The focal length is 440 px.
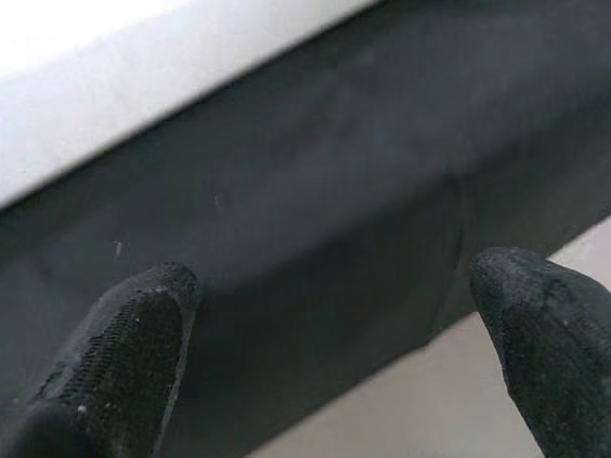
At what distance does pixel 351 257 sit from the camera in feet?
0.456

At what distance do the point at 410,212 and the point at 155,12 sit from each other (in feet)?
0.322

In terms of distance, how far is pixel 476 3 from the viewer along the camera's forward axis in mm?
198

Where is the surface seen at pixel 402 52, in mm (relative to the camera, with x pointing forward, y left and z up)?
(177, -39, 71)

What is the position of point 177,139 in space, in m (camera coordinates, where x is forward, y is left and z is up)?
(0.151, 0.044, 0.031)

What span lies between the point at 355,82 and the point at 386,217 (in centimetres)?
5.8

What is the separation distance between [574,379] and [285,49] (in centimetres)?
14.8

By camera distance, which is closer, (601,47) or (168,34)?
(168,34)

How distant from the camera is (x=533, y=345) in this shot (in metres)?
0.075

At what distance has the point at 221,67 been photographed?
0.507ft

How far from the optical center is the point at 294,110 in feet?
0.521

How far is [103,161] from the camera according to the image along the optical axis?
146 mm

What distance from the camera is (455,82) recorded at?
0.543ft

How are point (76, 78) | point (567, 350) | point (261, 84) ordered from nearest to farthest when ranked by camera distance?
point (567, 350) → point (76, 78) → point (261, 84)

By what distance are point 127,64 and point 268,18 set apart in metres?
0.053

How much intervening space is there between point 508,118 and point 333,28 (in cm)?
7.9

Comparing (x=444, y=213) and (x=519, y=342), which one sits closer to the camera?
(x=519, y=342)

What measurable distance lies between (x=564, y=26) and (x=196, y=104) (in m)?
0.155

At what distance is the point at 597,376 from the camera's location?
0.199ft

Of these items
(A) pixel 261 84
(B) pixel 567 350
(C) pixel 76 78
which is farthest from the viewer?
(A) pixel 261 84

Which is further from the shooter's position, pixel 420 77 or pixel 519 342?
pixel 420 77

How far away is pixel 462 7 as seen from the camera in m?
0.197

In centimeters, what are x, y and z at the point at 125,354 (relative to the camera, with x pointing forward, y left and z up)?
(6.8, 2.8, -1.9)
